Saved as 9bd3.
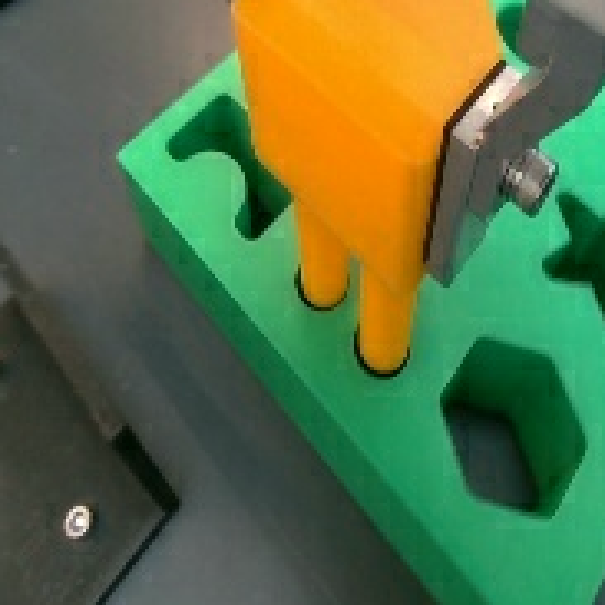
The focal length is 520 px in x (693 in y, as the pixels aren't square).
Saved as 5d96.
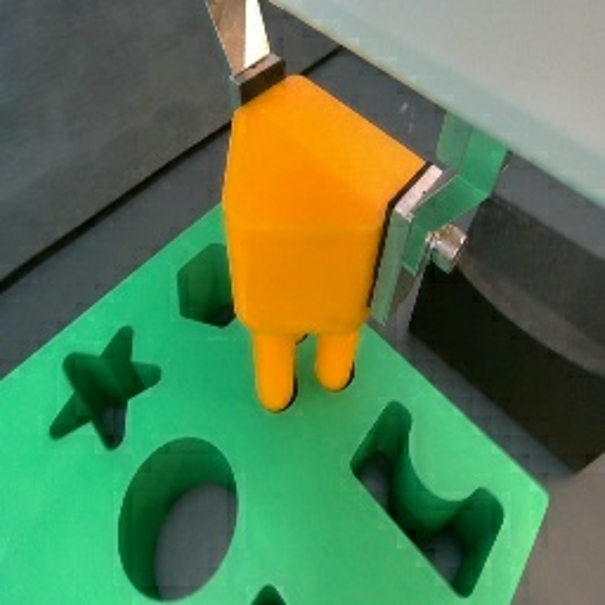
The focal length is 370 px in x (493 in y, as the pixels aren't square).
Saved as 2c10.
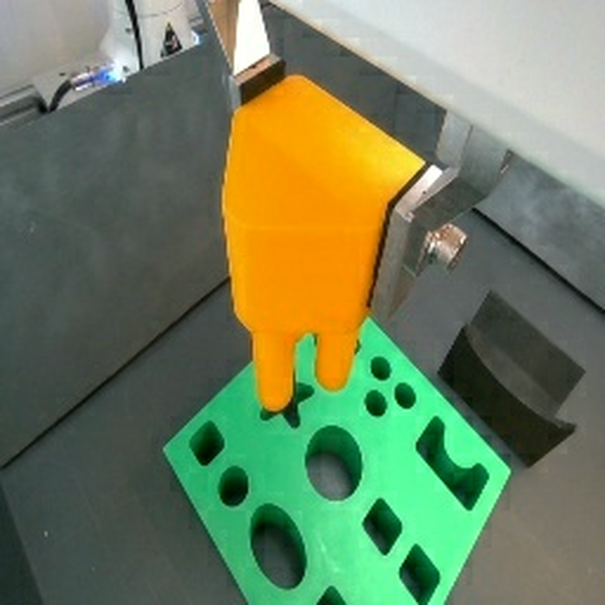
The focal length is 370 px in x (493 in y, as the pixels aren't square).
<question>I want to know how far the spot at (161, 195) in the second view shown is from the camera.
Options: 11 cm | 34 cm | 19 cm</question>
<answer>34 cm</answer>
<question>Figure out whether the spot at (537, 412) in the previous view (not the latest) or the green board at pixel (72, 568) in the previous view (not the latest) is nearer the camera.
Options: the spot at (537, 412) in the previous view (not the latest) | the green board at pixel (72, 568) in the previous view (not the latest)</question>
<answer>the green board at pixel (72, 568) in the previous view (not the latest)</answer>
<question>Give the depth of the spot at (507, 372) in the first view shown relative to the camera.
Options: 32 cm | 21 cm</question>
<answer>21 cm</answer>
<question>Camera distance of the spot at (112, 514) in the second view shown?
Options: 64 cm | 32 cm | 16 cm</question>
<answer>16 cm</answer>
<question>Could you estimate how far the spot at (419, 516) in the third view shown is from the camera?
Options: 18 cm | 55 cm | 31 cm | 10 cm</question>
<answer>31 cm</answer>
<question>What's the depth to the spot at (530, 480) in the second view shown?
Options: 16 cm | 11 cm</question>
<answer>16 cm</answer>
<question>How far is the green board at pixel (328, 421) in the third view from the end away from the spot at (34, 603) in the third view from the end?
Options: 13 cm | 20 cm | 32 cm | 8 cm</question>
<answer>13 cm</answer>
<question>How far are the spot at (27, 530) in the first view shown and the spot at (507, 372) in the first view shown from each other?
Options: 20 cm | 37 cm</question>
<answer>20 cm</answer>
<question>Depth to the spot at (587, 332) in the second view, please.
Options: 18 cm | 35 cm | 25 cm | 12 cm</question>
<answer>25 cm</answer>
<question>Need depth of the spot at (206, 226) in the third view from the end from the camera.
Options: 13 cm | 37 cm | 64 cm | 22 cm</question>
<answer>22 cm</answer>
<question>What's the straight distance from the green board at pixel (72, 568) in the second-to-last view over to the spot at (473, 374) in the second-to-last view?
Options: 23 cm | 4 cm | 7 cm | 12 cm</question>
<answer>23 cm</answer>
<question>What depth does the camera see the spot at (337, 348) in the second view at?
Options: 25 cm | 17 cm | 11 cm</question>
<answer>17 cm</answer>
